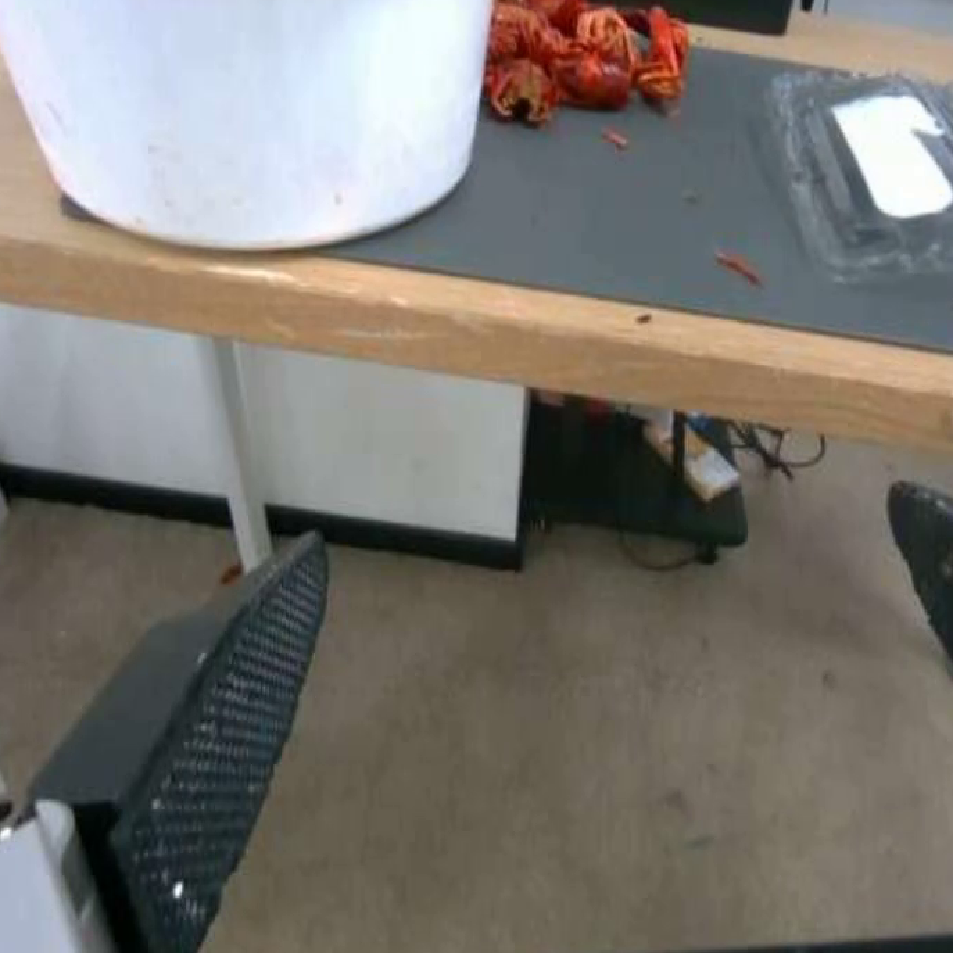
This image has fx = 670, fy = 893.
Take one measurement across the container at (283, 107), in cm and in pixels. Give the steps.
True size ≈ 17.0 cm
Opposite edges: (24, 107), (477, 107)
Size in pixels = 477 - 24 = 453 px
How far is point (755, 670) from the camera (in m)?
1.141
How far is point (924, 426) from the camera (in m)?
0.255
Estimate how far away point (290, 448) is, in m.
1.139
